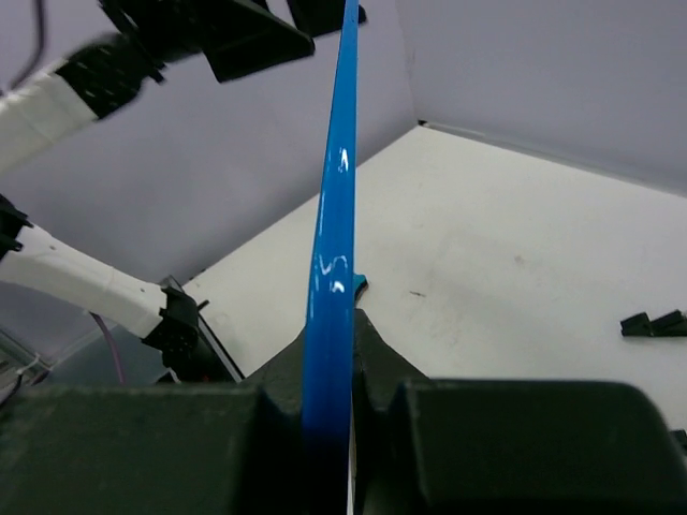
Operator: how far away is the point at (676, 322) from the camera in this shot
Tell me briefly.
Robot: Measured from the camera, the point at (676, 322) is 19.4in away.
Operator: how far away is the point at (447, 111) from the camera in this shot
Tell me briefly.
Robot: Measured from the camera, the point at (447, 111) is 40.9in away.
Operator: how far away is the point at (222, 269) from the camera in this shot
Tell me briefly.
Robot: Measured from the camera, the point at (222, 269) is 34.6in away.
Operator: how far away is the point at (370, 91) from the camera in this shot
Tell me briefly.
Robot: Measured from the camera, the point at (370, 91) is 40.0in away.
